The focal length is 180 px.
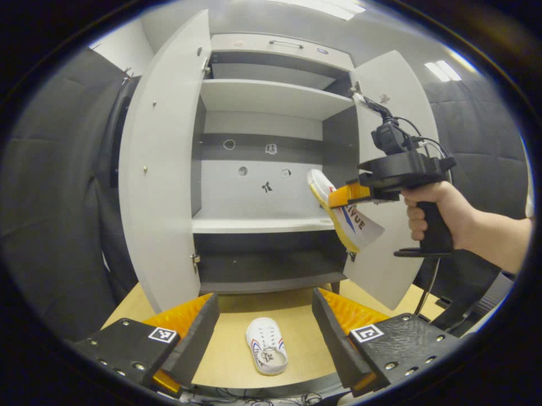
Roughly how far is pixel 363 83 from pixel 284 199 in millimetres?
557

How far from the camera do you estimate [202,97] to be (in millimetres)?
455

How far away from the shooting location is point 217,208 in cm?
62.2

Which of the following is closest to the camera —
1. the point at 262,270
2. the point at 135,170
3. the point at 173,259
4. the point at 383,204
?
the point at 135,170

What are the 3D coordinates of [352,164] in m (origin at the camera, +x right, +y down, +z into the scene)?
(0.249, -0.135, 0.503)

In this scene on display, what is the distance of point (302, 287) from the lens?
454 mm

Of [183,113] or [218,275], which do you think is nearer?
[183,113]

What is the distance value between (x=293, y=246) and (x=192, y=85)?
728mm

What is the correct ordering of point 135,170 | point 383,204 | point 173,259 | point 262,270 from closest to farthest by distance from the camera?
point 135,170 < point 173,259 < point 383,204 < point 262,270

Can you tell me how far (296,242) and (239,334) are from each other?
477mm

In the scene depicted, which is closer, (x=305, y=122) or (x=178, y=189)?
(x=178, y=189)

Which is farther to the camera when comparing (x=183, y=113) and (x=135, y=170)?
(x=183, y=113)

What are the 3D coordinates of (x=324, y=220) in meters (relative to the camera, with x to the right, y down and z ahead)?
(0.167, 0.060, 0.538)

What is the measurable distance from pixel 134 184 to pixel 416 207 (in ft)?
1.143

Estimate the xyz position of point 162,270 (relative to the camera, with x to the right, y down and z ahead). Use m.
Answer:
(-0.154, 0.111, 0.207)

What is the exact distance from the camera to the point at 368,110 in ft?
1.288

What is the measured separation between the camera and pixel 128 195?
0.139m

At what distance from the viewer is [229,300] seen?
1.602 ft

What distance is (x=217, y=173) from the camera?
59.9cm

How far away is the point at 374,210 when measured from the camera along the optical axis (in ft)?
1.361

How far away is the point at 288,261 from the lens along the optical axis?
60.1 centimetres

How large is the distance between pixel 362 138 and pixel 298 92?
241mm

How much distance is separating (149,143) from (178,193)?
0.516ft
